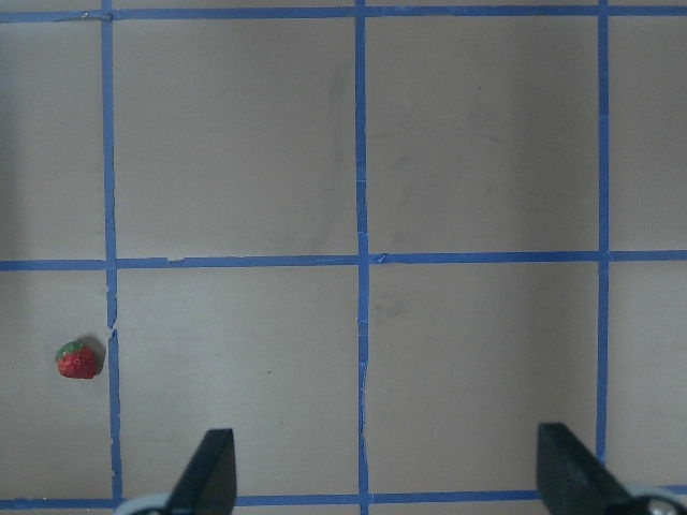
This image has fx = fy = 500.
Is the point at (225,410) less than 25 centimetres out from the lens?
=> no
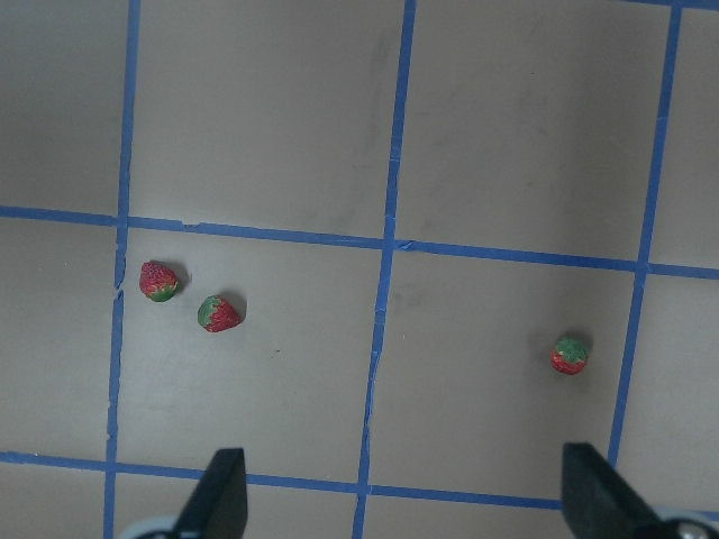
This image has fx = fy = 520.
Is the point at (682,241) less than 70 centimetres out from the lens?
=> yes
